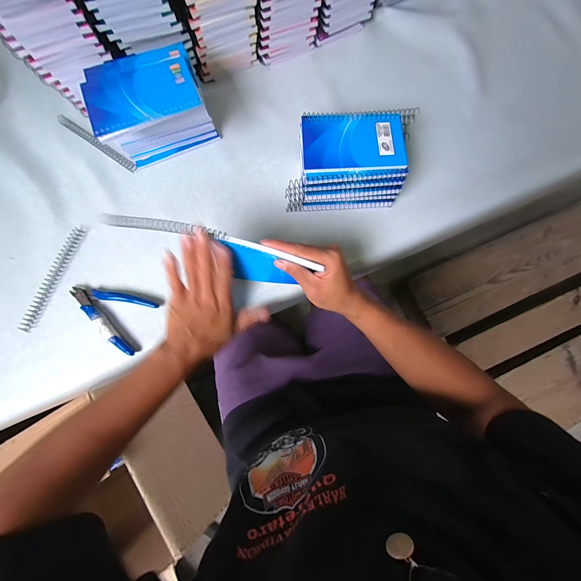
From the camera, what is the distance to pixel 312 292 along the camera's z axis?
298mm

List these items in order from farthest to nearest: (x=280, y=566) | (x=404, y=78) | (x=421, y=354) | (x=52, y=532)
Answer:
(x=404, y=78) → (x=421, y=354) → (x=52, y=532) → (x=280, y=566)

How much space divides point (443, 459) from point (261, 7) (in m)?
0.58

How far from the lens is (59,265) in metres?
0.36

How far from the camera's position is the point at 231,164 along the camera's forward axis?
39.6cm

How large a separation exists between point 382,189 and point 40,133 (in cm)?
51.3

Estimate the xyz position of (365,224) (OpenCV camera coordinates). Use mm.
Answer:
(108, -95, 376)

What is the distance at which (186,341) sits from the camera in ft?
0.97

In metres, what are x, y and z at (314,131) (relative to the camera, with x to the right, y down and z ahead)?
(0.031, -0.207, 0.340)

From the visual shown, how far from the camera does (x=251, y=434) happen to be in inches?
15.86

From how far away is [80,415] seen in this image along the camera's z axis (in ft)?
0.80

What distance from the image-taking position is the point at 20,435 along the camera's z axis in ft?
1.39

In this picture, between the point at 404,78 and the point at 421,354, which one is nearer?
the point at 421,354

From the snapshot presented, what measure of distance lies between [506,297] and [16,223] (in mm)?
1361

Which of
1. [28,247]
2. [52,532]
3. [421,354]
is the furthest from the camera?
[28,247]

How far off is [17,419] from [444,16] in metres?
0.88

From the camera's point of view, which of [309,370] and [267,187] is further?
[309,370]

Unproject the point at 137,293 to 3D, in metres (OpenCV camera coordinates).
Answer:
(-0.205, 0.003, 0.352)

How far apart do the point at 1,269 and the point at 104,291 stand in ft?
0.48

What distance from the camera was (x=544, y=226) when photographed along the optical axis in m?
1.03

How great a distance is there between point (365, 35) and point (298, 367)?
0.57 m

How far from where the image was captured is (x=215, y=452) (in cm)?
49.7

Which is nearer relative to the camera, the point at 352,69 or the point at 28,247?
the point at 28,247
